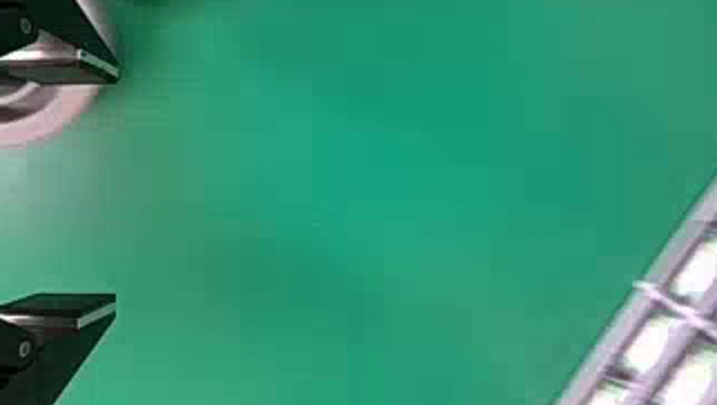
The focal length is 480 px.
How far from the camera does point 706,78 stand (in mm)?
404

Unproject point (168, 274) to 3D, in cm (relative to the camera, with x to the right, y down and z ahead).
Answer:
(-13.1, 5.0, 32.3)

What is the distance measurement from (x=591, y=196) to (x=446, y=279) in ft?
0.46

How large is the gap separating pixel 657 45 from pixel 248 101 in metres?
0.31

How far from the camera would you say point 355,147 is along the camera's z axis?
329mm

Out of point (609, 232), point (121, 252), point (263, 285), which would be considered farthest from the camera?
point (609, 232)

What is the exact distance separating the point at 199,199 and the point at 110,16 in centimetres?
12.0

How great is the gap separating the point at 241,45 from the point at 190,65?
0.107 feet

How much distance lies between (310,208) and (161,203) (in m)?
0.10

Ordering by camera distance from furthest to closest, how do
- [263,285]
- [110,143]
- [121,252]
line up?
[263,285] → [121,252] → [110,143]

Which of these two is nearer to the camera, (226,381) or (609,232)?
(226,381)

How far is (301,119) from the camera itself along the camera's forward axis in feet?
1.01

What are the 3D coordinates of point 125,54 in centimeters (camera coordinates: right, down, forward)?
(-13.3, -8.4, 26.1)

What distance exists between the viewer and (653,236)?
0.46 meters

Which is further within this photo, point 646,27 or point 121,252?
point 646,27

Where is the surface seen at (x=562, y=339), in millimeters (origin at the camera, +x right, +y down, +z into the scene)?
(193, 131, 477)

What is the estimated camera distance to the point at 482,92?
0.34 m

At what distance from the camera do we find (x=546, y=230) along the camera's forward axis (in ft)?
1.36

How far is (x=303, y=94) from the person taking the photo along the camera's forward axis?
303mm

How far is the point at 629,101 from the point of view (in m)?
0.39

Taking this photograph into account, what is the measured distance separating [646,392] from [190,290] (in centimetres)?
40.4

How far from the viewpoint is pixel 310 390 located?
15.92 inches

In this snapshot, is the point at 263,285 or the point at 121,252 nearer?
the point at 121,252
